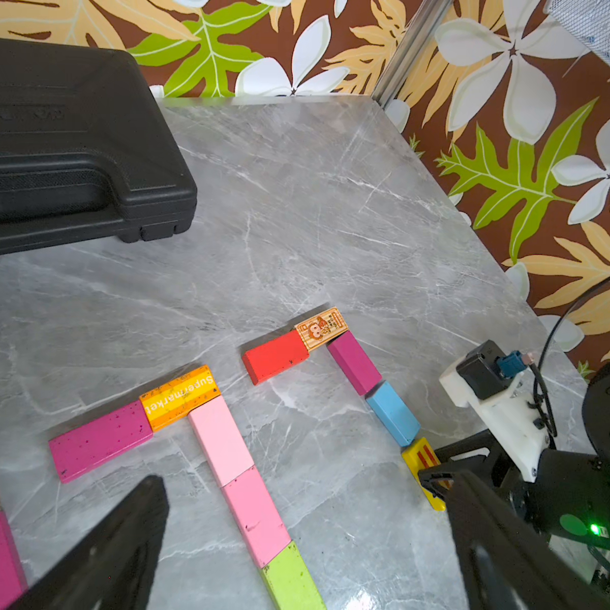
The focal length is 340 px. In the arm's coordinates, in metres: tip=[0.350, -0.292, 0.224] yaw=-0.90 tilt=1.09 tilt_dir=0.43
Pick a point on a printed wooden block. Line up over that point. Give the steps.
Printed wooden block: at (321, 329)
Where the gripper would land: (193, 520)
Error right in the image: about 0.101 m
Error up in the image: about 0.163 m
Image right, in the arm's axes = (cos(yaw), sin(yaw)) = (cos(-0.90), sin(-0.90)) = (0.622, -0.783)
Image up, in the arm's axes = (-sin(yaw), cos(yaw)) = (0.783, 0.622)
Move = error right * image right + error up * image up = 0.101 * (0.622, -0.783) + 0.163 * (0.783, 0.622) = (0.190, 0.022) m
Goal = tip + move = (0.350, -0.292) + (0.190, 0.022) = (0.540, -0.270) m
Distance to move = sqrt(0.190^2 + 0.022^2) = 0.191 m
Lined up to begin with (within 0.02 m)? 0.191 >= 0.02, so no
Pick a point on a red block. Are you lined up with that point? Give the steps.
Red block: at (275, 357)
Where the gripper would land: (193, 520)
Error right in the image: about 0.052 m
Error up in the image: about 0.126 m
Image right, in the arm's axes = (cos(yaw), sin(yaw)) = (cos(-0.90), sin(-0.90)) = (0.622, -0.783)
Image up, in the arm's axes = (-sin(yaw), cos(yaw)) = (0.783, 0.622)
Move = error right * image right + error up * image up = 0.052 * (0.622, -0.783) + 0.126 * (0.783, 0.622) = (0.131, 0.038) m
Goal = tip + move = (0.350, -0.292) + (0.131, 0.038) = (0.481, -0.254) m
Distance to move = sqrt(0.131^2 + 0.038^2) = 0.136 m
Lined up (within 0.02 m)? 0.136 >= 0.02, so no
